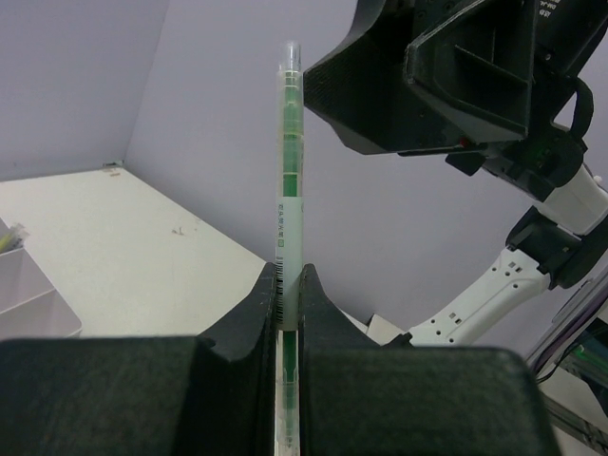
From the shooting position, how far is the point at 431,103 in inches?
5.54

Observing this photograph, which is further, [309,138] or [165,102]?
[165,102]

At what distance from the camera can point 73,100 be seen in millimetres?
723

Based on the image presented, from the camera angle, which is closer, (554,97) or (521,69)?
(521,69)

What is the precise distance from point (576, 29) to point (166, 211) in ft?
2.521

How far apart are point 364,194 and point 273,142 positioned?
22.9 centimetres

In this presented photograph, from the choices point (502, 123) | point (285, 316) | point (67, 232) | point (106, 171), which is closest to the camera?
point (285, 316)

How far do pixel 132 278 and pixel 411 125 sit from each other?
537mm

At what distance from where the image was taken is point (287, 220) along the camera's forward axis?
0.132 meters

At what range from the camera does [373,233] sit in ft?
2.597

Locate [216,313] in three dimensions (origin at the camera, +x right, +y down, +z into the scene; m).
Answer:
(-0.156, 0.137, 0.614)

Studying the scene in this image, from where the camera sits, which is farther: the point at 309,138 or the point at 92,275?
the point at 309,138

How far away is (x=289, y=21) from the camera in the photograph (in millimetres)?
736

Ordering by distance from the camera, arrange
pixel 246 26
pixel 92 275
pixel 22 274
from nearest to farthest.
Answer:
pixel 22 274
pixel 92 275
pixel 246 26

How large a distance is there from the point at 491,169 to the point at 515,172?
0.085 feet

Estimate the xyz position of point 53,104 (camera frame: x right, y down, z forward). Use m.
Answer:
(-0.484, -0.237, 0.691)

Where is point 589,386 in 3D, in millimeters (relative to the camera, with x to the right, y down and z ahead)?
(801, 446, 1049)

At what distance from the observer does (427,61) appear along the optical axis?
0.130 metres

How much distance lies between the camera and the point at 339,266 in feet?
2.730

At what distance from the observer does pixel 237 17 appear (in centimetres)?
76.7

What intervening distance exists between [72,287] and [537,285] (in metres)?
0.629

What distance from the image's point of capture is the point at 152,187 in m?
0.883

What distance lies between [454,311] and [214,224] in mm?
606
